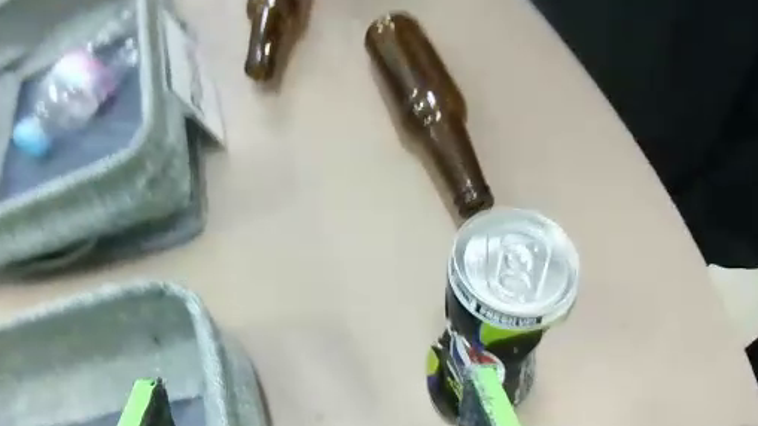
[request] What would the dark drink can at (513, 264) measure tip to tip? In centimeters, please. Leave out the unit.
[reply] 6.9
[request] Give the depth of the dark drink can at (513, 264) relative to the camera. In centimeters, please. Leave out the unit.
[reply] 21.0
